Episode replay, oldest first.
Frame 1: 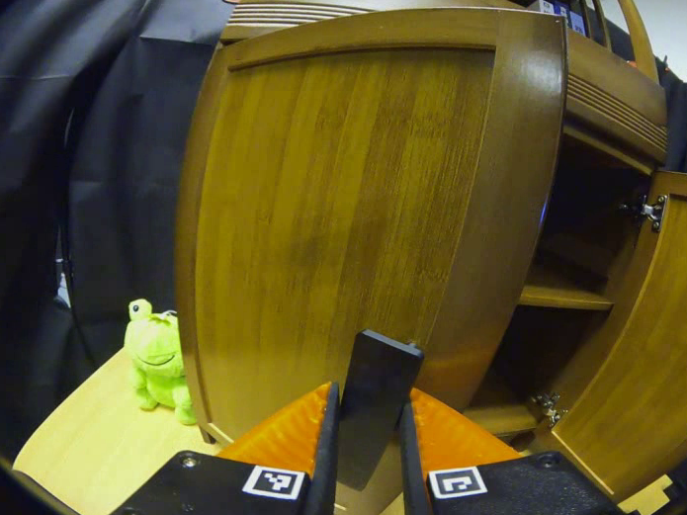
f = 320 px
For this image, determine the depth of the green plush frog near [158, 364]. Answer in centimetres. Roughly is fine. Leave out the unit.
38

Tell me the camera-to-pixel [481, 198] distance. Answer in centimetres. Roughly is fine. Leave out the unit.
12

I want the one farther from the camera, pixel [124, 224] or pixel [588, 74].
pixel [124, 224]

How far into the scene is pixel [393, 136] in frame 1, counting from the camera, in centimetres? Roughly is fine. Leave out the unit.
14

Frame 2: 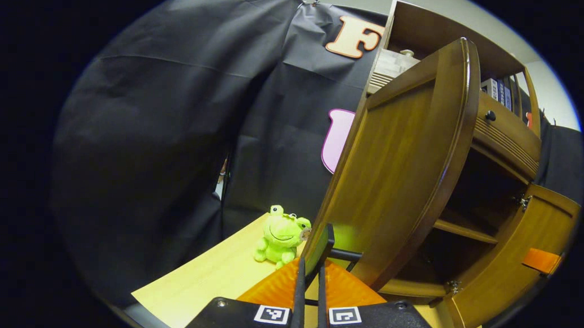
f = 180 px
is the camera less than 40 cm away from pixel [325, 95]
No

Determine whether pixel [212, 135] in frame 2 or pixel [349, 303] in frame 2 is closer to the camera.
pixel [349, 303] in frame 2

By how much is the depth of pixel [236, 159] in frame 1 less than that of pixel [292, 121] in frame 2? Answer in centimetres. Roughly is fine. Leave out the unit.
52

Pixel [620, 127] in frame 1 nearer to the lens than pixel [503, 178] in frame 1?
No

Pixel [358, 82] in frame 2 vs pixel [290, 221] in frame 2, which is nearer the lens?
pixel [290, 221] in frame 2

